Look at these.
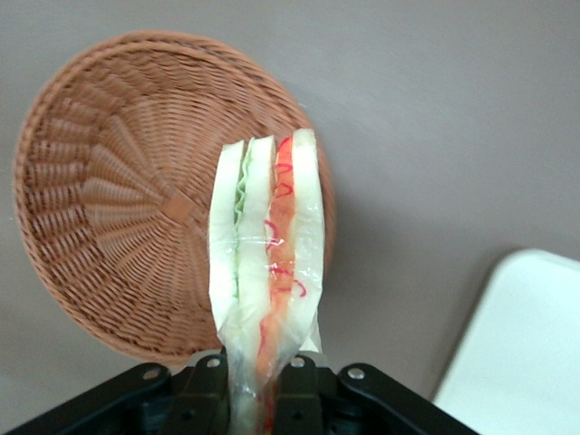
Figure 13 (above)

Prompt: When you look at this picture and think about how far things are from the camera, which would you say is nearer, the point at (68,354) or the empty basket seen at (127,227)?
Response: The empty basket seen at (127,227)

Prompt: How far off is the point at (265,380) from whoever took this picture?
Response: Approx. 0.120 meters

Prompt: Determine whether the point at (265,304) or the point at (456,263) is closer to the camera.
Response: The point at (265,304)

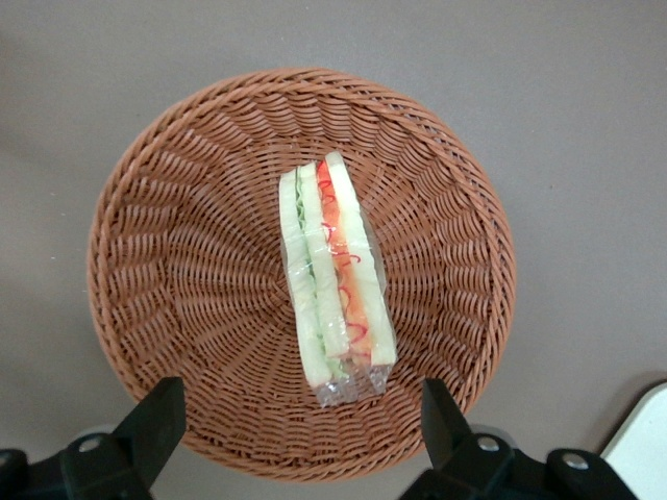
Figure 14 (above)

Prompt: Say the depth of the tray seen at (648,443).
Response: Approx. 0.346 meters

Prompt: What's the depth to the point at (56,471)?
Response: Approx. 0.099 meters

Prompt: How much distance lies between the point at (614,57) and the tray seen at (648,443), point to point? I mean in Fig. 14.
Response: Approx. 0.316 meters

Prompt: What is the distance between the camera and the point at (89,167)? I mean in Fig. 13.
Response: Approx. 0.347 meters

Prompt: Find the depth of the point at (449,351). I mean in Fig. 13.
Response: Approx. 0.349 meters

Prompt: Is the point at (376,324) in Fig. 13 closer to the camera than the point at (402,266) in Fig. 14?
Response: No

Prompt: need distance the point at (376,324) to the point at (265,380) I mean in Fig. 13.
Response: Approx. 0.257 meters

